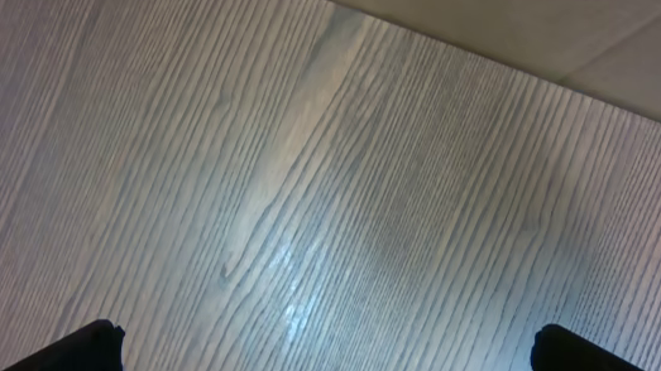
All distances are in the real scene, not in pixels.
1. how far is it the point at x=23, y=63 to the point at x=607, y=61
Close to 515 mm.
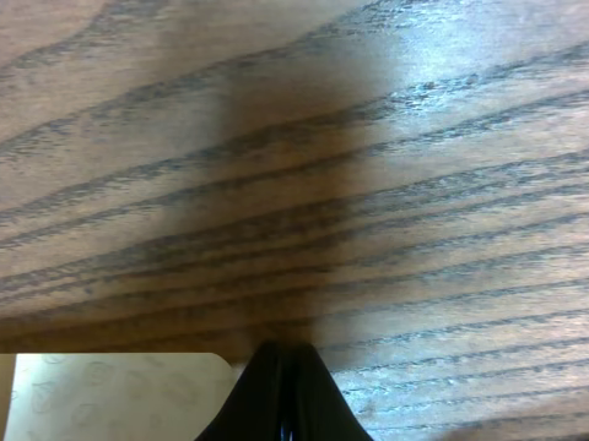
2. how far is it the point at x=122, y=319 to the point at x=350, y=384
Close to 58 mm.
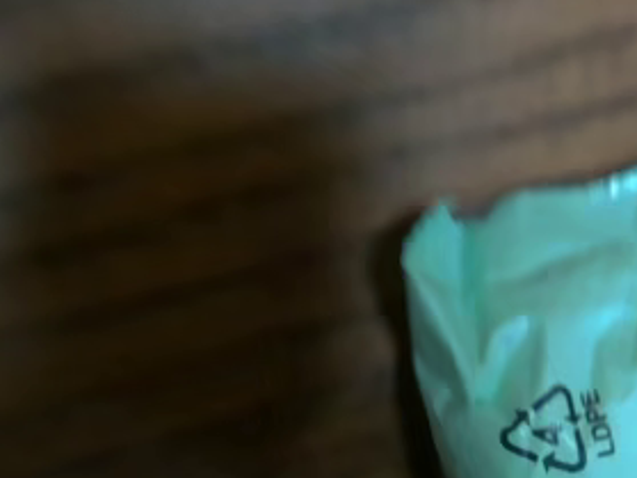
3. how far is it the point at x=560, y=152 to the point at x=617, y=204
Close to 10 mm.
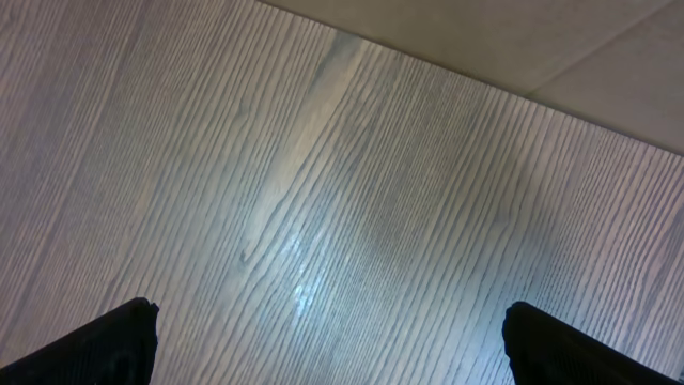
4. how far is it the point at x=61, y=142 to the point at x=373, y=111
Close to 340 mm.
